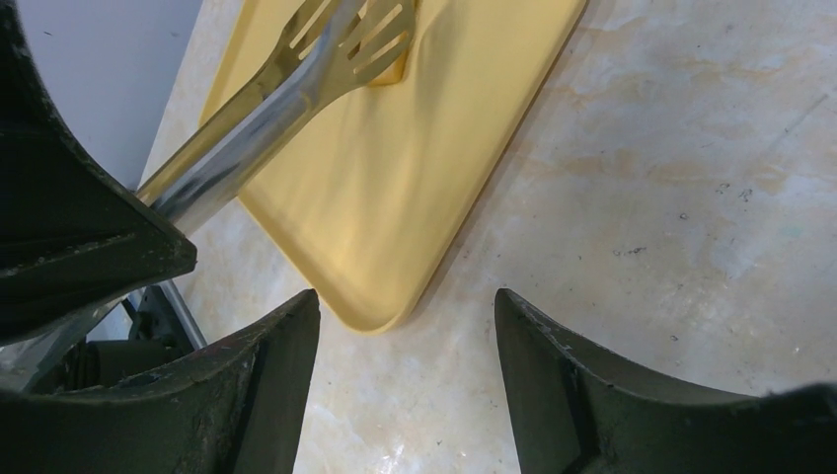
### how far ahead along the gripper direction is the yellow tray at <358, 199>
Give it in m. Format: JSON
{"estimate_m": 0.105}

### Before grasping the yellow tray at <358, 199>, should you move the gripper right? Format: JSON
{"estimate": false}

